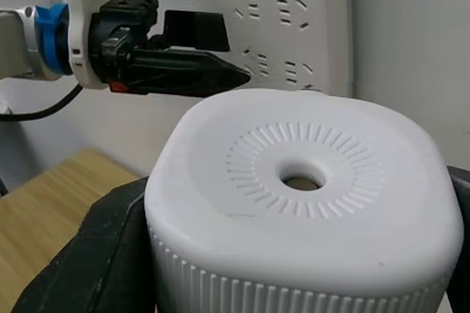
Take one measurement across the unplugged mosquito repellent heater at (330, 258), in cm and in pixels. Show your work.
Physical size ≈ 4.8 cm
Endpoints: (148, 222), (448, 282)
Apparent size = √((448 - 148)² + (282 - 222)²) = 306 px
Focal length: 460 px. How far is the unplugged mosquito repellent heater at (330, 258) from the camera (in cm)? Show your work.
Depth = focal length · physical size / apparent size = 460 · 4.8 / 306 = 7.2 cm
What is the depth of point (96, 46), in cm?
29.3
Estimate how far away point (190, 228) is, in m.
0.070
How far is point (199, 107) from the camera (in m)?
0.102
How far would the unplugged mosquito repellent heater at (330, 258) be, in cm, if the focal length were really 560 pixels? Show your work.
Depth = focal length · physical size / apparent size = 560 · 4.8 / 306 = 8.8 cm
